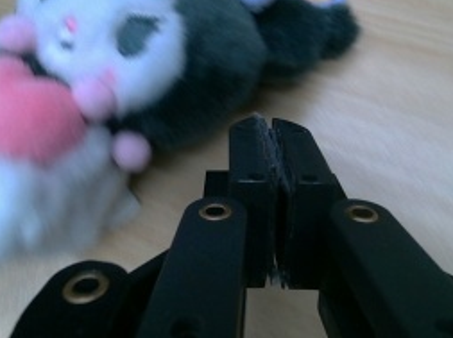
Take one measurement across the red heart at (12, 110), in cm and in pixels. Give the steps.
Physical size: about 2.1 cm
Edge pixels: (9, 155), (16, 59)
Size in pixels = sqrt((16 - 9)^2 + (155 - 59)^2) = 96 px
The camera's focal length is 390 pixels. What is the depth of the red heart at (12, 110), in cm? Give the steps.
Distance from the camera = focal length * physical size / size in pixels = 390 * 2.1 / 96 = 8.5 cm
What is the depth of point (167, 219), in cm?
12.1
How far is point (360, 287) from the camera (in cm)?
5.7
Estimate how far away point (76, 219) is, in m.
0.098
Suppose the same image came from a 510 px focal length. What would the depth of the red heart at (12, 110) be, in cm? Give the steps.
Distance from the camera = focal length * physical size / size in pixels = 510 * 2.1 / 96 = 11.2 cm
